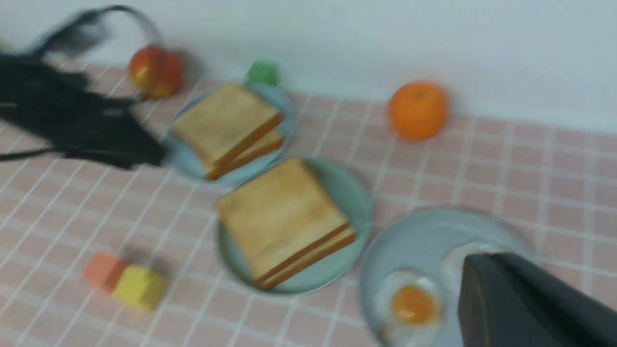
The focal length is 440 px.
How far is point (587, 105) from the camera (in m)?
0.544
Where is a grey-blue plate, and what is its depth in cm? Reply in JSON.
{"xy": [350, 195], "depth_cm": 54.8}
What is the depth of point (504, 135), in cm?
57.6
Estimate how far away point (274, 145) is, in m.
0.604
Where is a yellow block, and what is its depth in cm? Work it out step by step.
Position in the image: (140, 288)
Edge pixels: (120, 279), (160, 297)
Size in pixels = sqrt((160 - 120)**2 + (297 - 279)**2) = 44 px
Real size ~ 4.9 cm
Distance from the camera = focal length * real size / size in pixels = 440 * 4.9 / 44 = 49.0 cm
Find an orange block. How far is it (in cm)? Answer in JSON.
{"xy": [106, 268], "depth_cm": 50.2}
